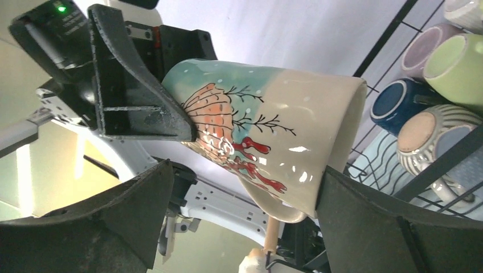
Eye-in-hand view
Query: If a grasp were aimed at the exact centre of this view, on which side of the cup would the gripper close, right or left?
Result: left
Query: If I exchange the positions of the cup and the mug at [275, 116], which way does the cup travel in this photo, right or left?
Result: left
Query: Which has less clearance from the photo's top edge, the cup or the mug?
Result: the cup
